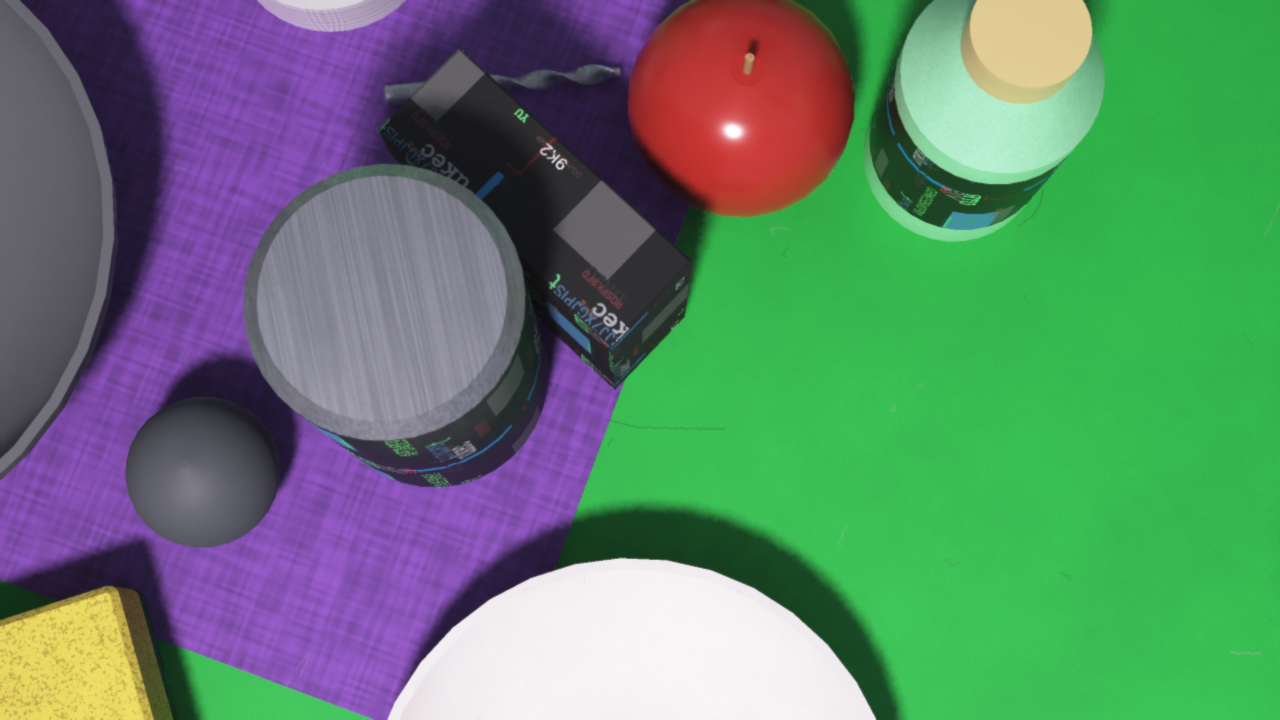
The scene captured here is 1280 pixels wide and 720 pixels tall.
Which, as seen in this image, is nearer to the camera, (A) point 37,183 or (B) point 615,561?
(B) point 615,561

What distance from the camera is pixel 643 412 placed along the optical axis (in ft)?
1.758

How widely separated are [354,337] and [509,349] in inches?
1.41

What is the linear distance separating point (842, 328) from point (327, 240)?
0.183 m

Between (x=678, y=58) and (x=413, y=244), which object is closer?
(x=413, y=244)

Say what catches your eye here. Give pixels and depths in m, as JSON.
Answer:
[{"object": "box", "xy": [549, 217], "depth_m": 0.464}, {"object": "bottle", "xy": [981, 112], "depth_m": 0.456}]

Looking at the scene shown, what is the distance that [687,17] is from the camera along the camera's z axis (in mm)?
500

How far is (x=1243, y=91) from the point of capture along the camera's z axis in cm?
55.3

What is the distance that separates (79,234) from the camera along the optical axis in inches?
20.54

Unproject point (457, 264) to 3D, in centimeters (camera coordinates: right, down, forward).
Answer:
(-4.2, -2.2, 41.6)

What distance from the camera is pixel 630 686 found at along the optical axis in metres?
0.516

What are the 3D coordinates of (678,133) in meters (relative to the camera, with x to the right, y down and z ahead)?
(0.011, -0.063, 0.494)

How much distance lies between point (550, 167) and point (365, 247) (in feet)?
0.225

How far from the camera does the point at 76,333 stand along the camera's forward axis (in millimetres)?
511

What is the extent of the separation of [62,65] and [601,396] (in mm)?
180

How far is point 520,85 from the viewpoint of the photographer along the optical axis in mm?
545

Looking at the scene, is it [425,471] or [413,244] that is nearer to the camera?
[413,244]

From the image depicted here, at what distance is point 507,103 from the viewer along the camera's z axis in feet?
1.539
